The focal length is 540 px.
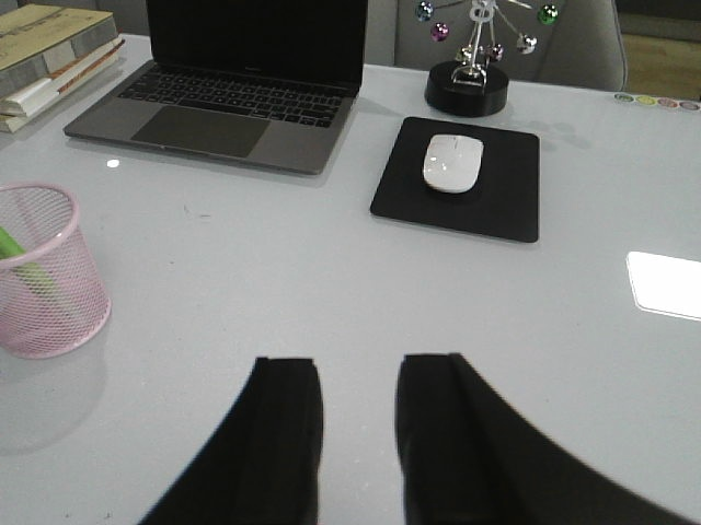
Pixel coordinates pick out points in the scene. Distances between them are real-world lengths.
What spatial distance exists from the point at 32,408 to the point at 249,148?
337mm

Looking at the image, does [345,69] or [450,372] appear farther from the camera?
[345,69]

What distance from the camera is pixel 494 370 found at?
40.2 centimetres

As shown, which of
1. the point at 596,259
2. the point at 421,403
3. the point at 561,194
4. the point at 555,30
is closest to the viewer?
the point at 421,403

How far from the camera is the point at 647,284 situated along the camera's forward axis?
0.47 metres

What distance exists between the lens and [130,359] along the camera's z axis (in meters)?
0.40

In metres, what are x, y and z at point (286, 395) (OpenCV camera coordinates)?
(-0.010, 0.025, 0.092)

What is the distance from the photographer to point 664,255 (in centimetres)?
50.2

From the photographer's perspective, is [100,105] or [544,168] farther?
[100,105]

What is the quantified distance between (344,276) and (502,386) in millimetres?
158

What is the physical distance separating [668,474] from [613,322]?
0.13 m

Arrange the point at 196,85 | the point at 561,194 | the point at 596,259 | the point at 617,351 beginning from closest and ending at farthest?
the point at 617,351, the point at 596,259, the point at 561,194, the point at 196,85

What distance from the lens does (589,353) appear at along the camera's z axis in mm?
416

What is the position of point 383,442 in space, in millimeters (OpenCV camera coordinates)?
(24, 127, 357)

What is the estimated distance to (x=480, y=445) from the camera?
0.08 m

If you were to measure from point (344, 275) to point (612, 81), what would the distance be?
552mm

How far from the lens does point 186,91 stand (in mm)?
695

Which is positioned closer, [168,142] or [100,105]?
[168,142]

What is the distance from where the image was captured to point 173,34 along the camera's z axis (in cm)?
73.8

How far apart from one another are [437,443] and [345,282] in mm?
381

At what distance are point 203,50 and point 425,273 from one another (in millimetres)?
477

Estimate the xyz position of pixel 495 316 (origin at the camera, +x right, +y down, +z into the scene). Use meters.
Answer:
(0.121, 0.054, 0.441)

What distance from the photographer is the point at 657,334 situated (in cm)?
43.3
